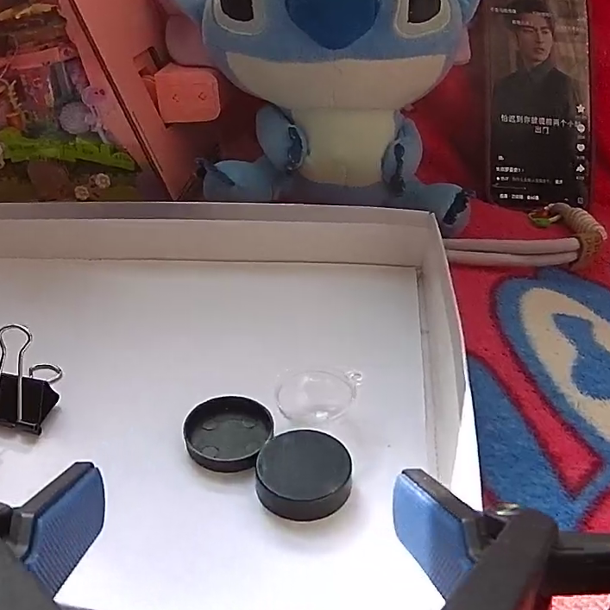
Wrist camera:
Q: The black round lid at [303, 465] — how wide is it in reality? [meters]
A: 0.032 m.
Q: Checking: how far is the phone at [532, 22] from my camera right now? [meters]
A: 0.366 m.
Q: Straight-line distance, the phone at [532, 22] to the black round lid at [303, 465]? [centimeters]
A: 33.6 cm.
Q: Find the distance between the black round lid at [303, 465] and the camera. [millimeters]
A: 215 mm.
